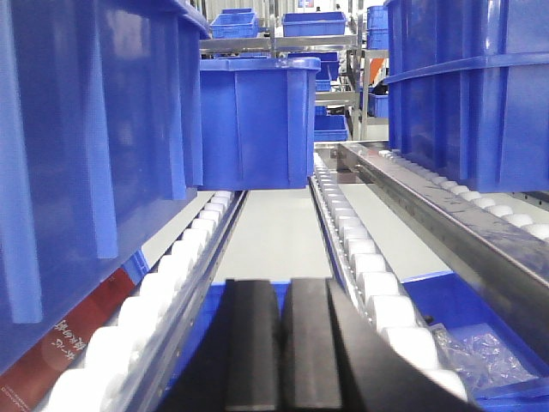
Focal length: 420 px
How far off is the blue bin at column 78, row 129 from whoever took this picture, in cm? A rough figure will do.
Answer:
20
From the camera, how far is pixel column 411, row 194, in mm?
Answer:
451
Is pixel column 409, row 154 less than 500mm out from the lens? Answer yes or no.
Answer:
no
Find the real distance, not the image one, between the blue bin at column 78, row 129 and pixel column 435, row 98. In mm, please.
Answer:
573
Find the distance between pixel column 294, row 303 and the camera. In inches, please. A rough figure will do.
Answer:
4
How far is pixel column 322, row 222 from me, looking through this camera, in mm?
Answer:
479
